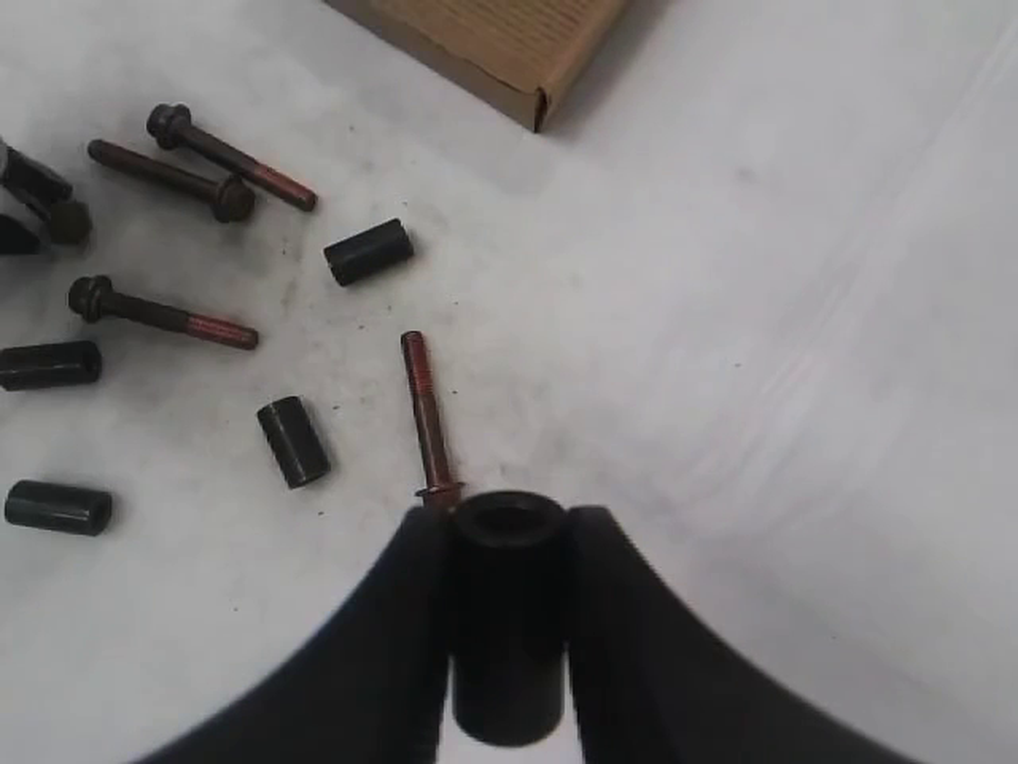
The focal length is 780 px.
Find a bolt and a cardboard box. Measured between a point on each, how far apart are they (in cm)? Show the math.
Bolt: pixel (93, 298), depth: about 31.5 cm
Cardboard box: pixel (517, 54), depth: about 30.9 cm
Offset across the image: about 19.4 cm
Depth offset = 31.5 - 30.9 = 0.6 cm
Total distance = sqrt(offset across the image^2 + depth offset^2) = sqrt(19.4^2 + 0.6^2) = 19.4 cm
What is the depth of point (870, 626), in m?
0.313
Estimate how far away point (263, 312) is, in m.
0.328
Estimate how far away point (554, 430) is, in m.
0.322
